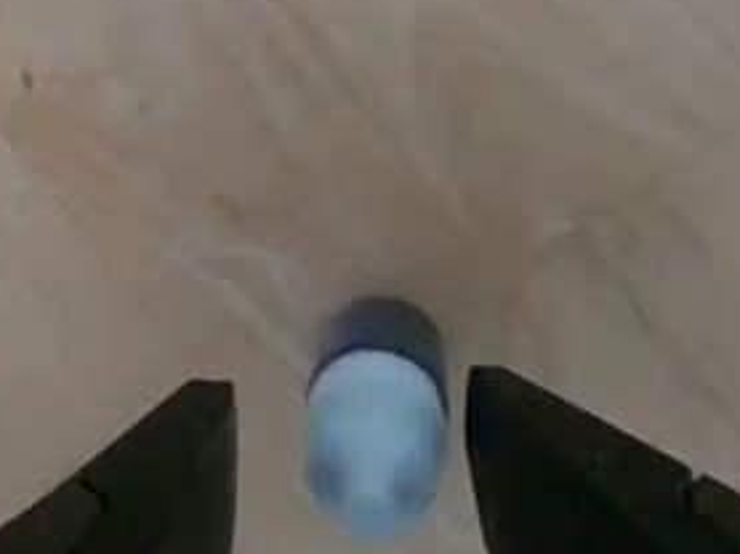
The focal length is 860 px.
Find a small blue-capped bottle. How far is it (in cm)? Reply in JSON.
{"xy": [376, 390], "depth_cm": 10.2}
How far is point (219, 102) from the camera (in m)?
0.128
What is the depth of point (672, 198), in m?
0.121
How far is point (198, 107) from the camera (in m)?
0.128
